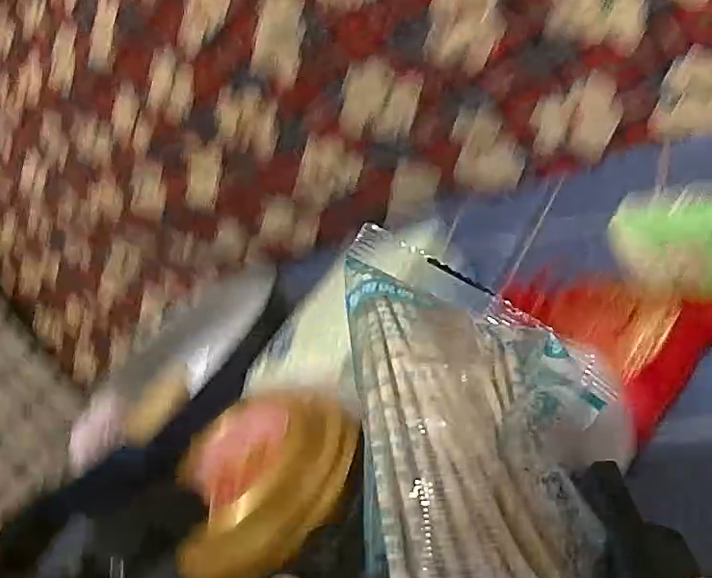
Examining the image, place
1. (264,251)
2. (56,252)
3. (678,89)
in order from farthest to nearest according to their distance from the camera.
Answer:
(56,252) > (264,251) > (678,89)

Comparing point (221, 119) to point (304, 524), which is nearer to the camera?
point (304, 524)

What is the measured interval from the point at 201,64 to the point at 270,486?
0.447 meters

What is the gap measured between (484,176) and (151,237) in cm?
49.3

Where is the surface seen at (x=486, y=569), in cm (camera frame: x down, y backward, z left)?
(4.3, -8.1, -1.8)

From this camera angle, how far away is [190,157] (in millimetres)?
641

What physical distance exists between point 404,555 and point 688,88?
0.426m

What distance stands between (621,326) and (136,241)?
756mm

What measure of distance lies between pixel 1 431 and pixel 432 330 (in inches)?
50.89

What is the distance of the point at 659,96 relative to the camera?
394 mm

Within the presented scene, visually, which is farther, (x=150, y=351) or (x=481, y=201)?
(x=150, y=351)

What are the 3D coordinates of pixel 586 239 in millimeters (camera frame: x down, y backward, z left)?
(-33, -359, -146)

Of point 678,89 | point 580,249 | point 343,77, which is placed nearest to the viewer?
point 580,249

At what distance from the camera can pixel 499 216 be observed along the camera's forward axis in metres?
0.469

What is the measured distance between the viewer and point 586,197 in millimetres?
410

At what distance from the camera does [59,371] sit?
45.79 inches

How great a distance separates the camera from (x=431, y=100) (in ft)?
1.583

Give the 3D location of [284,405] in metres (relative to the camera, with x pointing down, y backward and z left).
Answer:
(0.057, -0.292, 0.037)

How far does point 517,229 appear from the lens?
16.89 inches

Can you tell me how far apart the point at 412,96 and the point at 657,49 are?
0.206 m

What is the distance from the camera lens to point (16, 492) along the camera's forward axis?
1.106m

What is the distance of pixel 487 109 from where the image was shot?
18.43 inches

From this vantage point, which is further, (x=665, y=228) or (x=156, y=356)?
(x=156, y=356)
